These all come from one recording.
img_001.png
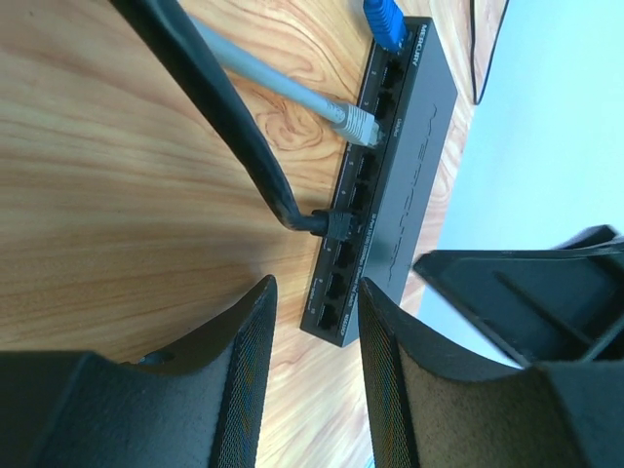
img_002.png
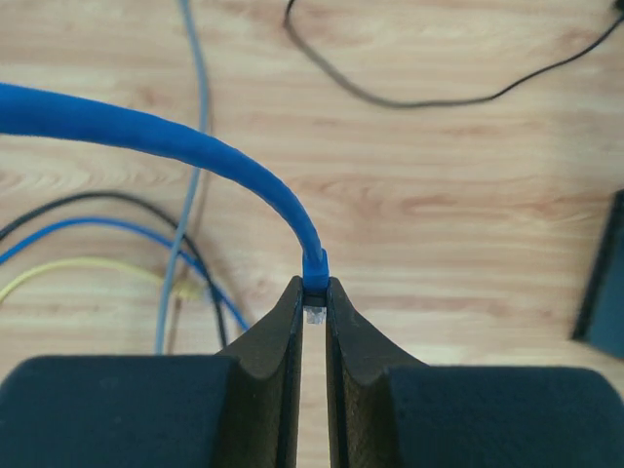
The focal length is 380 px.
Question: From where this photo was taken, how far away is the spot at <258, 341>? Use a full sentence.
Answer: In this image, the depth of the spot at <258, 341> is roughly 8.5 centimetres.

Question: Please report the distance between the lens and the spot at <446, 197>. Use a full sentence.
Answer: The spot at <446, 197> sits 37.5 centimetres from the camera.

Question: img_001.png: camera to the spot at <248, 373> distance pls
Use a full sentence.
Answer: The range from the camera to the spot at <248, 373> is 9.1 centimetres.

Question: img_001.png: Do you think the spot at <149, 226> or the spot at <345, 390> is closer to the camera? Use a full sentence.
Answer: In the comparison between the spot at <149, 226> and the spot at <345, 390>, the closer to the camera is the spot at <149, 226>.

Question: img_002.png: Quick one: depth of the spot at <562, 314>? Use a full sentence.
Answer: The depth of the spot at <562, 314> is 36.1 centimetres.

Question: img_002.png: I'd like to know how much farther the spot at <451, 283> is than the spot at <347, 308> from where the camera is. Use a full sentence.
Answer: Along the depth axis, the spot at <451, 283> lies beyond the spot at <347, 308> by 25.1 centimetres.

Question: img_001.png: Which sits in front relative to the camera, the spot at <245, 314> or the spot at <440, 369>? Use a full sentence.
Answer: Comparing how far the spot at <245, 314> and the spot at <440, 369> are from the camera, the nearer is the spot at <440, 369>.

